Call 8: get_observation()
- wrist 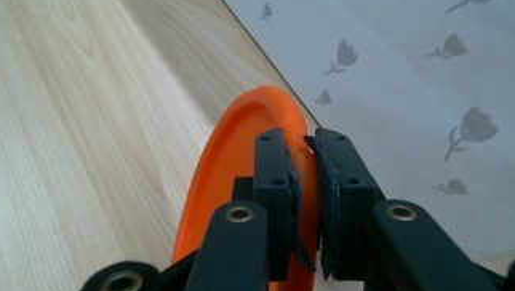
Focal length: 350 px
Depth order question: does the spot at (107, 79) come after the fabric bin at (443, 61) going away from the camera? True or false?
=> true
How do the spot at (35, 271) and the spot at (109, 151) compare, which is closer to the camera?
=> spot at (35, 271)
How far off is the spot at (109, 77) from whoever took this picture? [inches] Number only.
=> 11.7
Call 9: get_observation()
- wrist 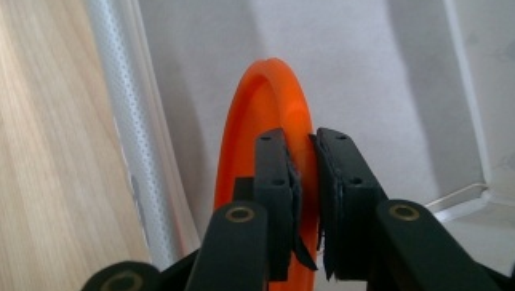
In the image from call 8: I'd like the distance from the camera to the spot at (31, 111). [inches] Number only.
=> 10.7
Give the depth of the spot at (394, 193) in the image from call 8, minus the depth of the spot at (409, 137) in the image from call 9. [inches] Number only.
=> -2.0
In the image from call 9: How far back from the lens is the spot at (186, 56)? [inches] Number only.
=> 10.7
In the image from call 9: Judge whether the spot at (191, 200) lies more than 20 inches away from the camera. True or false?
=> false
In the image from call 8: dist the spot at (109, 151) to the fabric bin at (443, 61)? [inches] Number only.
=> 9.1
